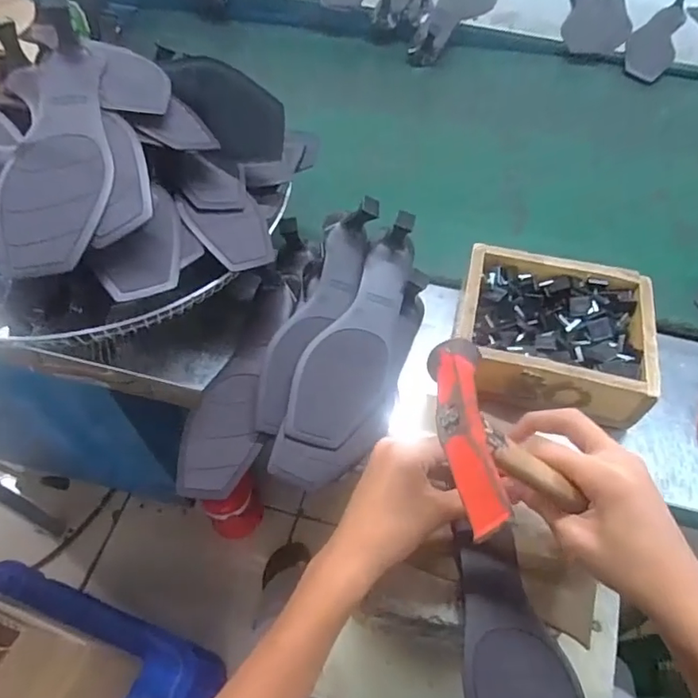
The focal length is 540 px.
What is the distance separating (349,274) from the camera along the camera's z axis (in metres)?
0.53

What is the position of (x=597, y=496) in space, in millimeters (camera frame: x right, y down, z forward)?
(153, 91, 322)

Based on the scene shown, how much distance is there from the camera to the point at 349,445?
1.574 feet

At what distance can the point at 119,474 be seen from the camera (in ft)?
3.91

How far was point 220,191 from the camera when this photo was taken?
20.61 inches

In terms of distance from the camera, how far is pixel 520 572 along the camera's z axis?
39.4cm

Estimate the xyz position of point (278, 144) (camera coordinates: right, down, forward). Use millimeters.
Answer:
(-66, -190, 520)

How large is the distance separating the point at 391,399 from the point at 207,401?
17.1 cm

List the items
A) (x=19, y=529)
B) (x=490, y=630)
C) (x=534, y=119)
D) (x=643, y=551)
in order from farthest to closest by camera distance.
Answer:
(x=19, y=529) > (x=534, y=119) > (x=490, y=630) > (x=643, y=551)

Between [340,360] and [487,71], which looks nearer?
[340,360]

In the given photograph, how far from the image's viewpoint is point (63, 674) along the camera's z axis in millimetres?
569

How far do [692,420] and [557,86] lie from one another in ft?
2.02

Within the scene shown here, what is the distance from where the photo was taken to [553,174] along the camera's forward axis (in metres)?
0.74

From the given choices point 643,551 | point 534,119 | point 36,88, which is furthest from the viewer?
point 534,119

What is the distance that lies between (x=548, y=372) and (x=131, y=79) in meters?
0.45

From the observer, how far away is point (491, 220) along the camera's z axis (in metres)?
0.72

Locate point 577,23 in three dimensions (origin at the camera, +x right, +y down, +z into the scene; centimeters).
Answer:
(38.6, -54.5, 93.6)

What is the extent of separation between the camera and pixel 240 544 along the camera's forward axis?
1092mm

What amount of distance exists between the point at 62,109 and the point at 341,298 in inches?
10.88

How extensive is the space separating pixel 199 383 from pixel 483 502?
33.1 cm

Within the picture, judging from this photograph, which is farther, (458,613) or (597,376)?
(597,376)

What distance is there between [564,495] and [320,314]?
27.4cm

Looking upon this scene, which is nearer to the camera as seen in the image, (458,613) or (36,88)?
(458,613)
